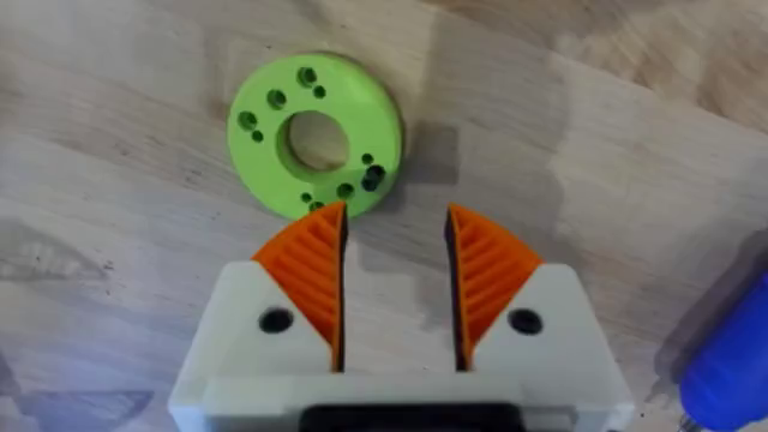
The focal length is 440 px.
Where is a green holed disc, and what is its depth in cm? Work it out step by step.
Pixel: (318, 83)
Opposite edges: (228, 139), (401, 132)
Apparent size = √((401 - 228)² + (139 - 132)²) = 173 px
True size ≈ 9.1 cm
Depth = focal length × true size / apparent size = 440 × 9.1 / 173 = 23.1 cm
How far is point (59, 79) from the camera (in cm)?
24.3
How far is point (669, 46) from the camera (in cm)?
22.2
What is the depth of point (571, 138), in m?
0.242
